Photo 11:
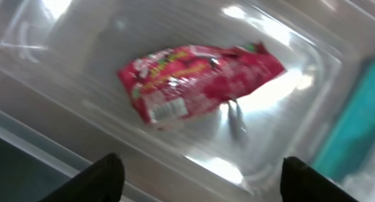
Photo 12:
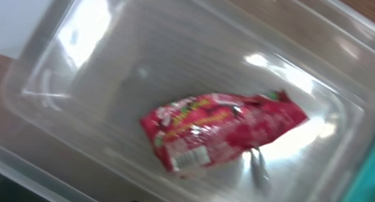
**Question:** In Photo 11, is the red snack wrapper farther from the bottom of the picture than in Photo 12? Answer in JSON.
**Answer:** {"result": "yes"}

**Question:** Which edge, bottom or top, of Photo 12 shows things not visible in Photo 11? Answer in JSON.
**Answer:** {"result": "top"}

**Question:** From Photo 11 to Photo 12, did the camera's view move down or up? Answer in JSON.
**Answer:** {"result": "up"}

